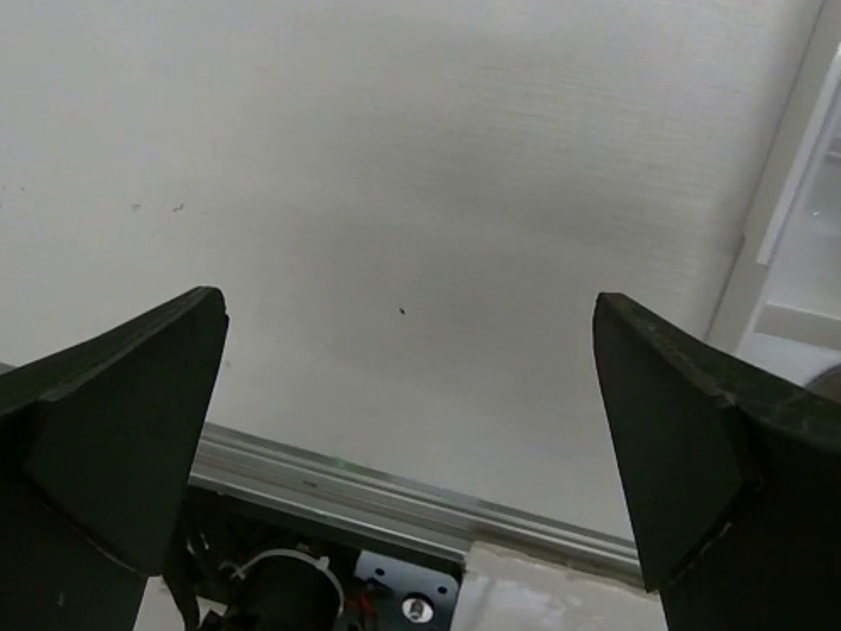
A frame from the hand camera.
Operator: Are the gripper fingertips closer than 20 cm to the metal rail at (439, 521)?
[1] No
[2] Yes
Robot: [1] No
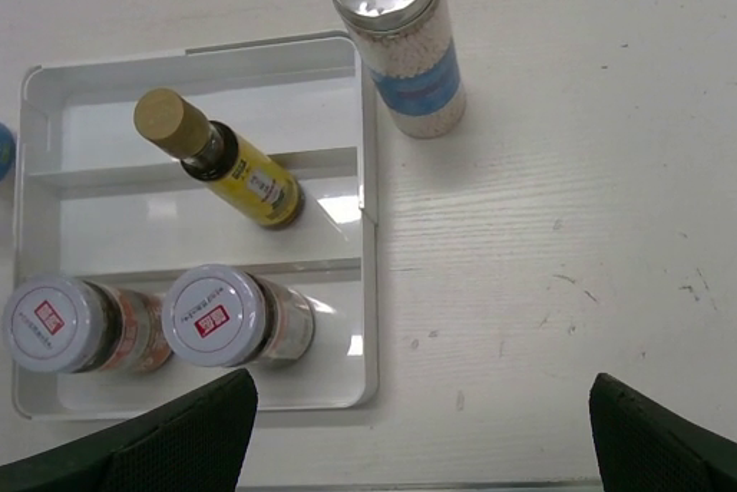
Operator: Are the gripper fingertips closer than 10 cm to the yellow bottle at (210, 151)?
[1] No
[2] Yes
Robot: [1] No
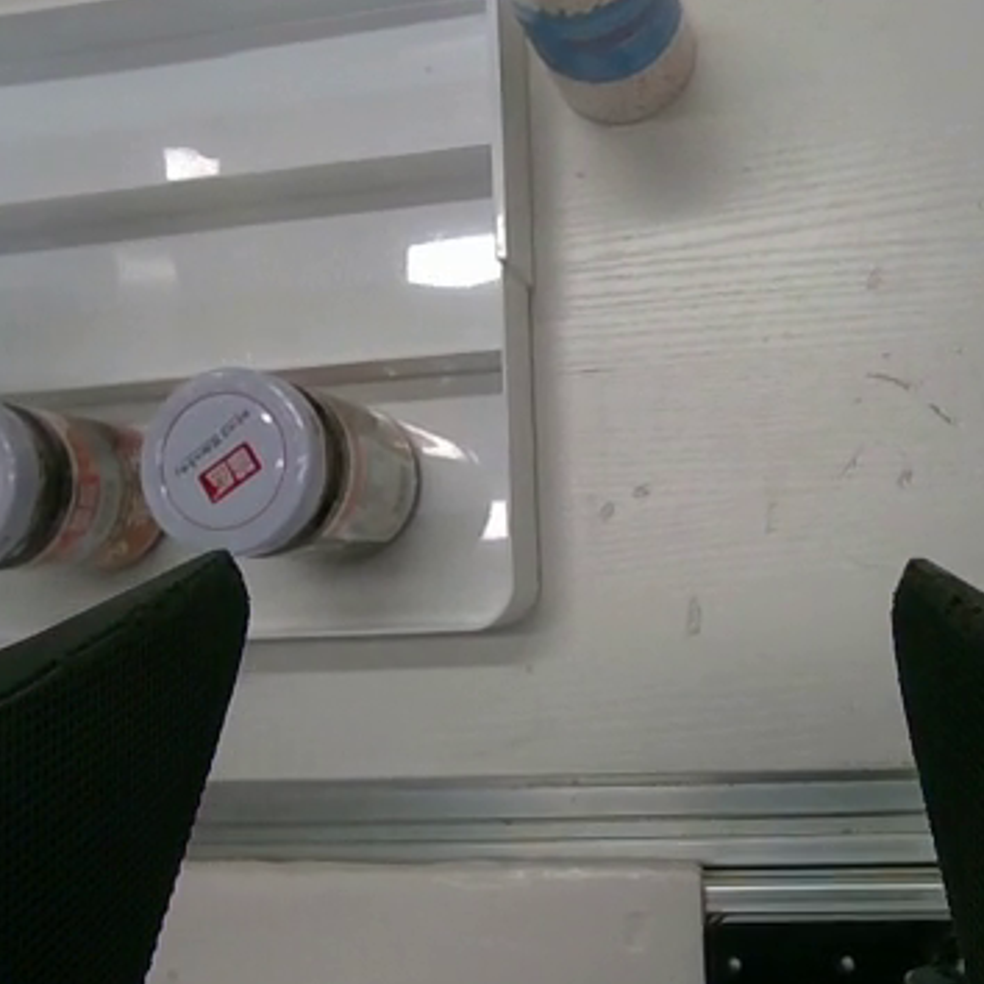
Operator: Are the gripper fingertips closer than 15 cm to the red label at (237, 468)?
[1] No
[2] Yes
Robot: [1] No
